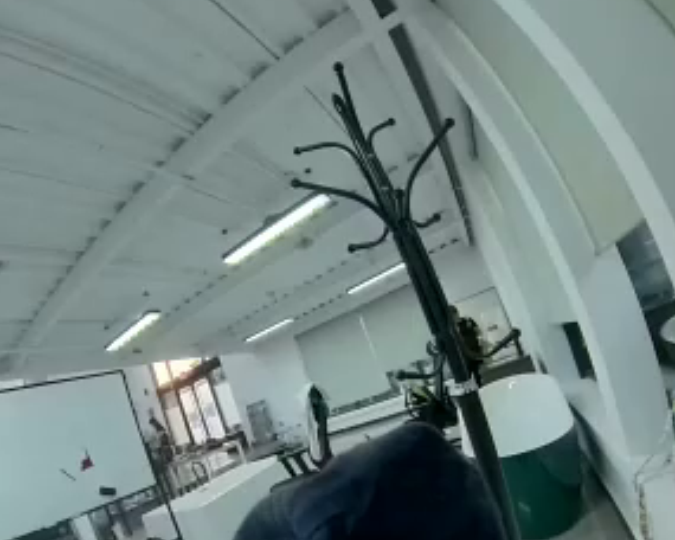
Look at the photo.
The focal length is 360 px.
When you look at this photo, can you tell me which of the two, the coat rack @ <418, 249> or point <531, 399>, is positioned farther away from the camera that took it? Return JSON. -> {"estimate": "point <531, 399>"}
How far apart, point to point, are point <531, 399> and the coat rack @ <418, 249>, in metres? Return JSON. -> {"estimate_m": 1.83}
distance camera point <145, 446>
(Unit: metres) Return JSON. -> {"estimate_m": 2.14}
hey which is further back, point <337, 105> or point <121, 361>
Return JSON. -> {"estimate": "point <121, 361>"}
